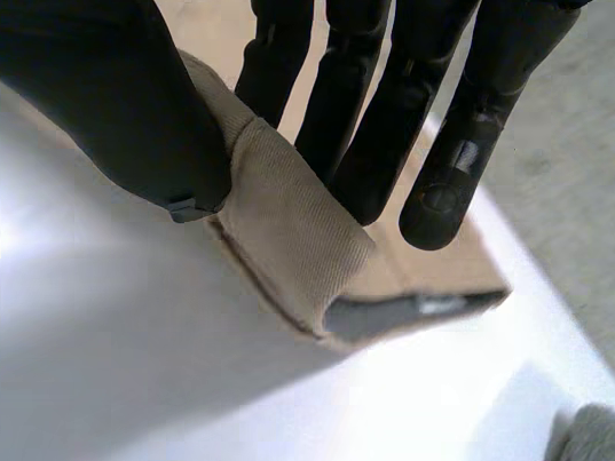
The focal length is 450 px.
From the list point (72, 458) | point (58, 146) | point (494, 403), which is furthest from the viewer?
point (494, 403)

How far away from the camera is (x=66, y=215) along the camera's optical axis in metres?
0.189

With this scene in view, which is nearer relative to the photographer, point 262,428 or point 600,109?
point 262,428

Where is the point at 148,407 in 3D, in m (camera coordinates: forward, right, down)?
(0.169, -0.061, 0.068)

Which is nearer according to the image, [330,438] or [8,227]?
[8,227]

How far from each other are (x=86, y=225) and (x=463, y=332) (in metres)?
0.290

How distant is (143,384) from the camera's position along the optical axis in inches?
6.78

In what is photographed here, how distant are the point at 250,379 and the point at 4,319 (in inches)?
4.07

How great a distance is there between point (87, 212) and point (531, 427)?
0.355 metres

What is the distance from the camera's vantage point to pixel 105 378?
16.4cm

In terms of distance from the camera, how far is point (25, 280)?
164mm

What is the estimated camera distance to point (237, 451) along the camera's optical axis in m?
0.184

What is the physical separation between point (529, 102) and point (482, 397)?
42.5 centimetres

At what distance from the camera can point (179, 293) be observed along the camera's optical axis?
206 millimetres

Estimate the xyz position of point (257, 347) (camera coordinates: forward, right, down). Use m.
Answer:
(0.220, -0.025, 0.057)

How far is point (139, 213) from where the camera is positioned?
216 millimetres

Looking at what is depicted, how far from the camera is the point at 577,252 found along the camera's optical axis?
586mm

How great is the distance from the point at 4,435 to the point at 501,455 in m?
0.296

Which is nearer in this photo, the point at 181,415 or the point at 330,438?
the point at 181,415

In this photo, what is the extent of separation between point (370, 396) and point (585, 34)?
534 millimetres

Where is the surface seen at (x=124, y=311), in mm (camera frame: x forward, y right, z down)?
(184, -76, 34)

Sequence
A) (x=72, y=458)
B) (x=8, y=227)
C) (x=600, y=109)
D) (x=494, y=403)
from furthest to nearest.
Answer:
(x=600, y=109), (x=494, y=403), (x=8, y=227), (x=72, y=458)

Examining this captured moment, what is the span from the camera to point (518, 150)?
61.3 centimetres
